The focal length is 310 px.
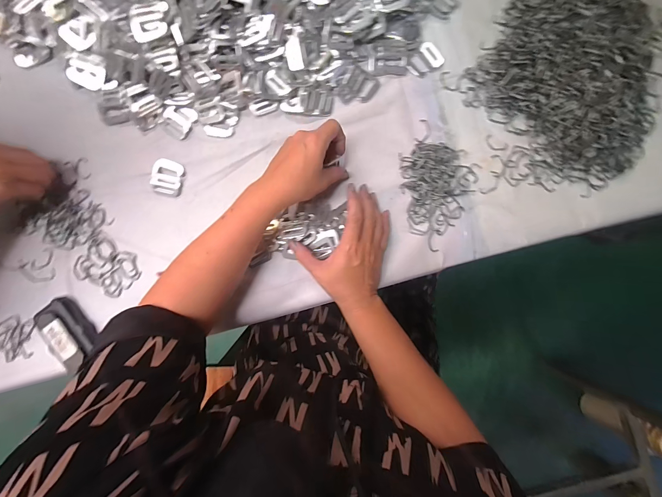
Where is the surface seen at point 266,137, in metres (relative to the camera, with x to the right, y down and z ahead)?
(-0.091, -0.157, 0.432)

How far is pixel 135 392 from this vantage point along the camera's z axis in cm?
20.9

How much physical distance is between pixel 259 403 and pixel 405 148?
362 millimetres

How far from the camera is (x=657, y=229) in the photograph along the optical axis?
993 millimetres

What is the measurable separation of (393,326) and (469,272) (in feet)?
2.995

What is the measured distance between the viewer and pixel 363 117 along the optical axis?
436mm

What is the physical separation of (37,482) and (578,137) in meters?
0.595

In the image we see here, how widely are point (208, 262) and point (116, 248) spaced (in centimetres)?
19.0

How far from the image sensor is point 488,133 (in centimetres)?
43.5

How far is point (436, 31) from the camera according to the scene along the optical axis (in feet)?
1.443

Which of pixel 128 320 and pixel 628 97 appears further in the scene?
pixel 628 97

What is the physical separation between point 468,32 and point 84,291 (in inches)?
25.48

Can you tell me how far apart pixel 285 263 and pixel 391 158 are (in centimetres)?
21.0

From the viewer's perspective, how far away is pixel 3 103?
435 millimetres

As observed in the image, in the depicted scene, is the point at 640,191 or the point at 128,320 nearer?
the point at 128,320

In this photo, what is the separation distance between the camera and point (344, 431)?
0.904 feet

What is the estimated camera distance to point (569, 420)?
119.2cm

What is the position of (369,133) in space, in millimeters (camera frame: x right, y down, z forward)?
(54, -163, 436)

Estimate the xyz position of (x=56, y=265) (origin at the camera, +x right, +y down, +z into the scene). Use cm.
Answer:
(-37.5, 2.3, 41.8)

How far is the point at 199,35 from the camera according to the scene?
400mm
